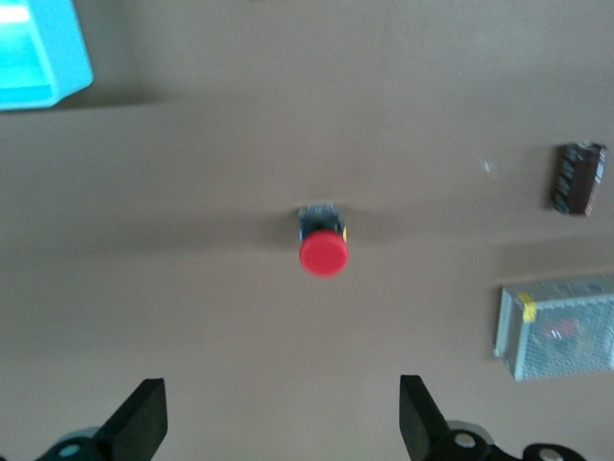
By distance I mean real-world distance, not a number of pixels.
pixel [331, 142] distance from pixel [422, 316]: 214 mm
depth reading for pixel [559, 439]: 519 mm
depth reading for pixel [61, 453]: 100 mm
